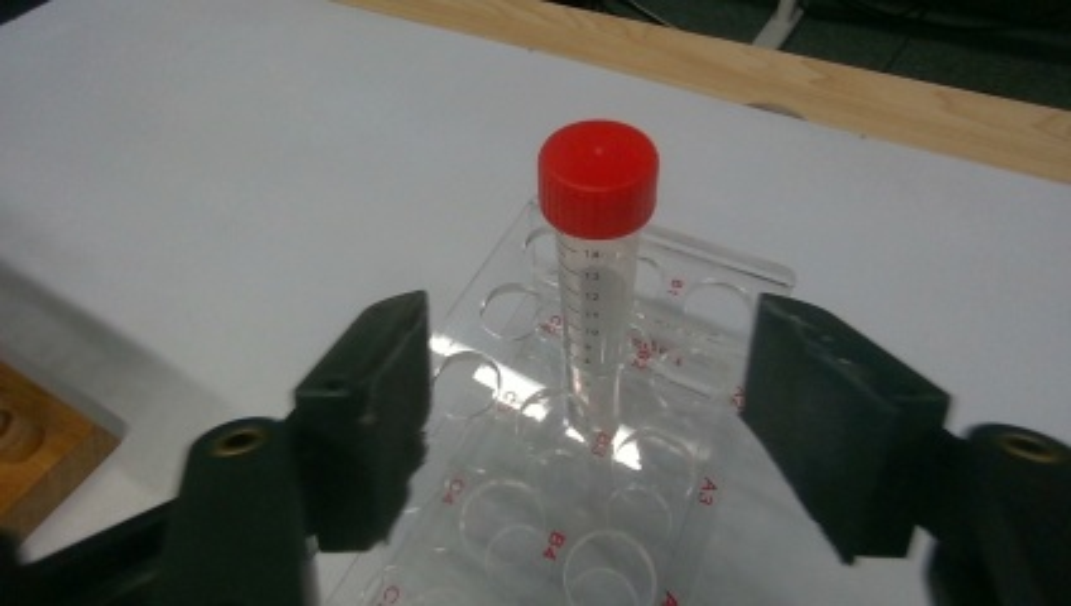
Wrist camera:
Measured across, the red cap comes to 19 mm.
